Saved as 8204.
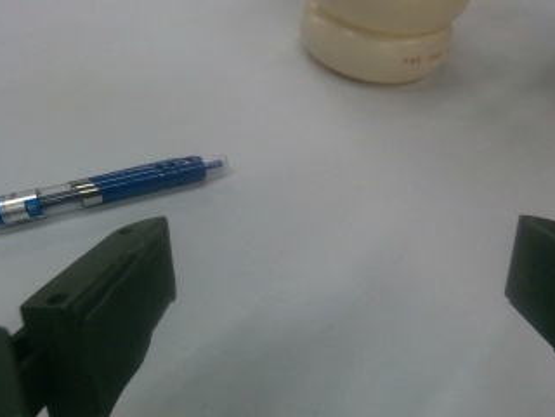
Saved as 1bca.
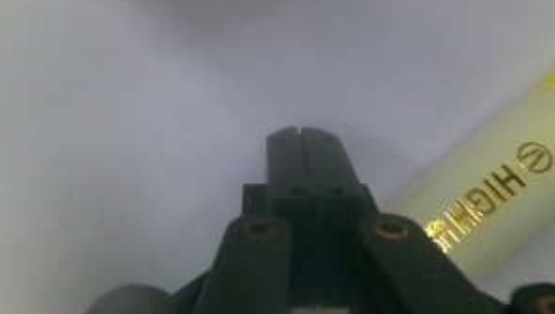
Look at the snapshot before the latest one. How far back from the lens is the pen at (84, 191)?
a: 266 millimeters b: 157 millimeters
b

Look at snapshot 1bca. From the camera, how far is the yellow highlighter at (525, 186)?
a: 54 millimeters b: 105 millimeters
b

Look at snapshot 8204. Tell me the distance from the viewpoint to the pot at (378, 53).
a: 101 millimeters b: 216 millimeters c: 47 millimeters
b

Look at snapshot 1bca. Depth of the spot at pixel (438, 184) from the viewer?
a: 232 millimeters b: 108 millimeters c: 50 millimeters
b

